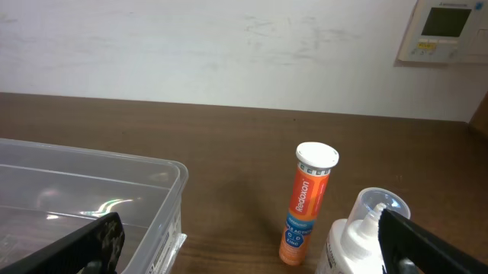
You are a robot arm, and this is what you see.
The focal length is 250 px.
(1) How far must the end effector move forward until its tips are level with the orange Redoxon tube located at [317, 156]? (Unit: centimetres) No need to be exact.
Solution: 10 cm
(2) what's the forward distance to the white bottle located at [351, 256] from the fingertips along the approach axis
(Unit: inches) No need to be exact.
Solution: 2 in
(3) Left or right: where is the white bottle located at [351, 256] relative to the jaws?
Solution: right
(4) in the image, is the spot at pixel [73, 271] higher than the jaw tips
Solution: no
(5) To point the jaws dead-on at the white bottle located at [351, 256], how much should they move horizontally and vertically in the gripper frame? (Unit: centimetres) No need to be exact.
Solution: 7 cm right, then 7 cm down
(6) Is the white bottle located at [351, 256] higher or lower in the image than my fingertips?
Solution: lower
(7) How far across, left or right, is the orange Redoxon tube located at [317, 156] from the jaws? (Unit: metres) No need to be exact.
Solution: 0.06 m right
